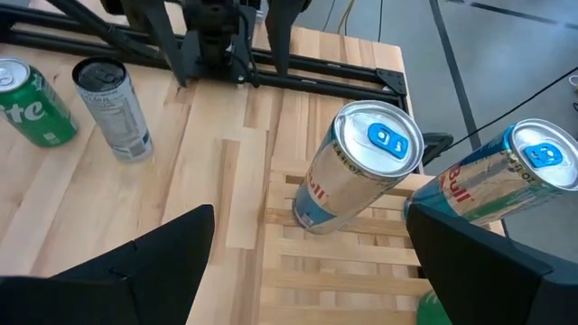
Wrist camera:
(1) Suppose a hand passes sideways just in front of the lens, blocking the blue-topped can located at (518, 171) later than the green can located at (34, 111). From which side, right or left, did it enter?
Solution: Left
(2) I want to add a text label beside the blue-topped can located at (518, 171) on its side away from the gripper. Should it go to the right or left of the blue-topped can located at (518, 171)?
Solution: Right
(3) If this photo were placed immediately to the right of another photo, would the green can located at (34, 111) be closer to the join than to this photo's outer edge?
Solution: Yes
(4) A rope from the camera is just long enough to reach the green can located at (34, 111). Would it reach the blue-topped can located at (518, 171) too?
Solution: Yes
